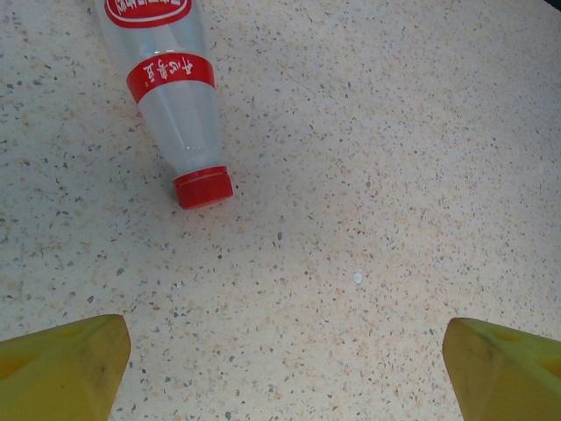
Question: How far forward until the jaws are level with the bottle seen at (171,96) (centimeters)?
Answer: Approximately 11.1 centimeters.

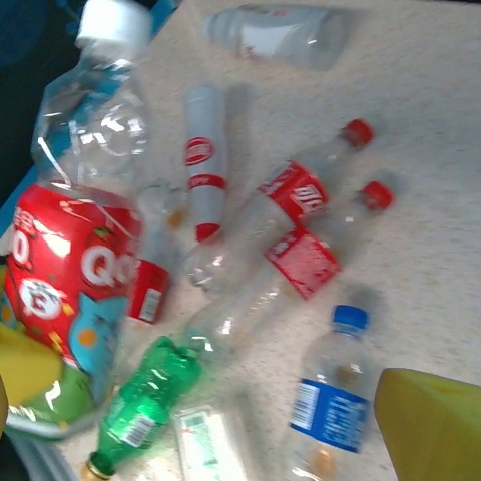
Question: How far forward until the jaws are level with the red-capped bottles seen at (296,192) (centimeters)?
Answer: Approximately 30.2 centimeters.

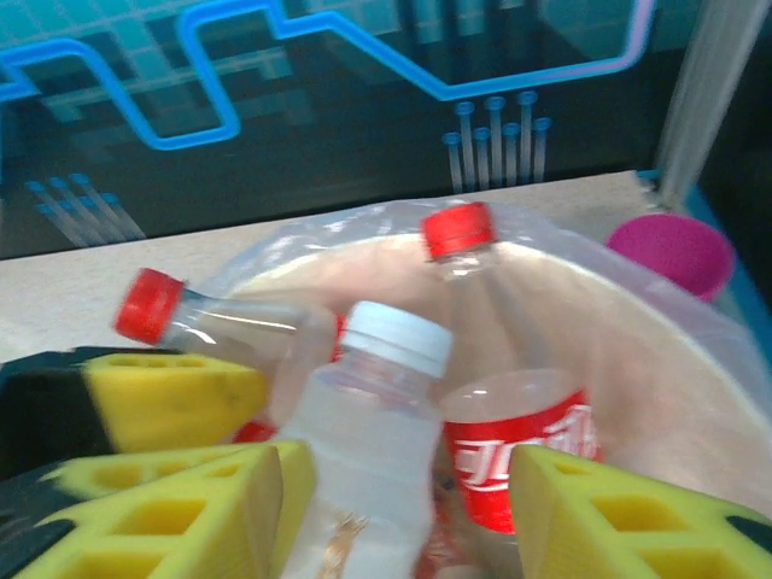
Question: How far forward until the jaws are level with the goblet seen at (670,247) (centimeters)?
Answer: Approximately 27.3 centimeters.

